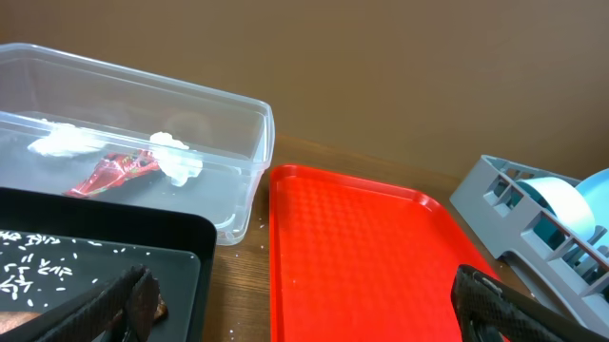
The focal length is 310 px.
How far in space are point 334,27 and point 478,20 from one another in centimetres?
25.4

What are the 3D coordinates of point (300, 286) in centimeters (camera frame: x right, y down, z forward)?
(-0.5, 11.5, 30.9)

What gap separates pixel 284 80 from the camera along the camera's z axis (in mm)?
568

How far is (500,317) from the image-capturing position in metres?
0.072

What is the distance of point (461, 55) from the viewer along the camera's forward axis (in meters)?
0.564

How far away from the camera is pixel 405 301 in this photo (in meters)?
0.333

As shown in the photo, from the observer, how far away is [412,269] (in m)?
0.383

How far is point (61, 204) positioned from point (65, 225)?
22mm

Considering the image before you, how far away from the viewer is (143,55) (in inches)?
20.98

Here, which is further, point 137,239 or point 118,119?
point 118,119

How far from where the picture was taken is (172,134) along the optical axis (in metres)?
0.448

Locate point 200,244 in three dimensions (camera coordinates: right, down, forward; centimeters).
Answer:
(-10.1, 7.0, 29.8)

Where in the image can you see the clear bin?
(238, 162)

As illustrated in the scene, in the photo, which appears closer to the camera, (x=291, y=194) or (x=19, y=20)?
(x=291, y=194)

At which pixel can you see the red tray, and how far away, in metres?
[362,256], 0.374 metres

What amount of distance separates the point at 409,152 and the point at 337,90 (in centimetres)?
21.1

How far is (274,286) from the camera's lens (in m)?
0.294

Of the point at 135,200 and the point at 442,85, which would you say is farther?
the point at 442,85

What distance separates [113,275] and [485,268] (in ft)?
1.419
